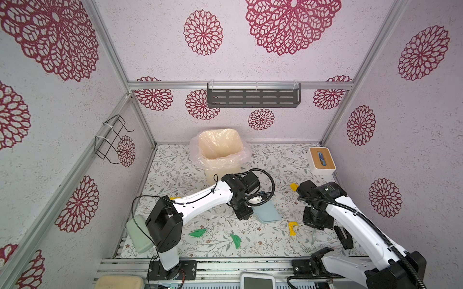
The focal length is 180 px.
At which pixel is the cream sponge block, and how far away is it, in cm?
(134, 281), 69.9 cm
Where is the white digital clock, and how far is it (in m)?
(249, 280), 0.700 m
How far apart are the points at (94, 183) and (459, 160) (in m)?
1.267
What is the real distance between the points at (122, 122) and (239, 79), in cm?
61.6
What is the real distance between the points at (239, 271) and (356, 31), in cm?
115.5
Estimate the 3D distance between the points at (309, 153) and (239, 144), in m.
0.504
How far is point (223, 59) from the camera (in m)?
0.854
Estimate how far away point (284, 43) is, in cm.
81.3
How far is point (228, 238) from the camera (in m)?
0.845
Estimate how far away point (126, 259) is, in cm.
79.8
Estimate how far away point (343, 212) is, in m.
0.488
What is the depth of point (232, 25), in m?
0.757
